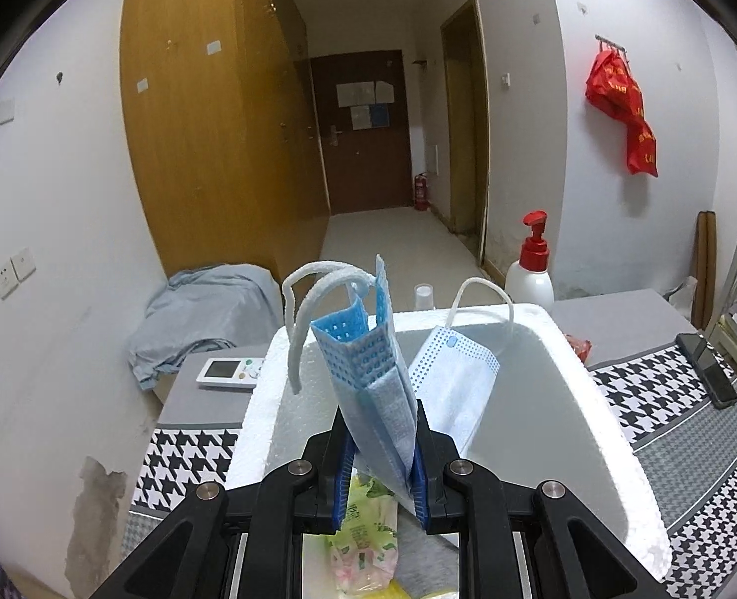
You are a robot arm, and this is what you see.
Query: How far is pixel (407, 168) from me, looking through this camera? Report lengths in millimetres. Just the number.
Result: 3488
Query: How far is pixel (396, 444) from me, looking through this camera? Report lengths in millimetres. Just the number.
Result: 71
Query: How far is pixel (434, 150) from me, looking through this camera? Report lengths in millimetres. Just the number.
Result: 2901
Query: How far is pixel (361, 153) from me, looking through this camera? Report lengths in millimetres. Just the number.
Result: 3369
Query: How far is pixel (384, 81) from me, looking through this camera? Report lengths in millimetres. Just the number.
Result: 2897
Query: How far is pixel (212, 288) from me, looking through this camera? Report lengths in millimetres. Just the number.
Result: 1148
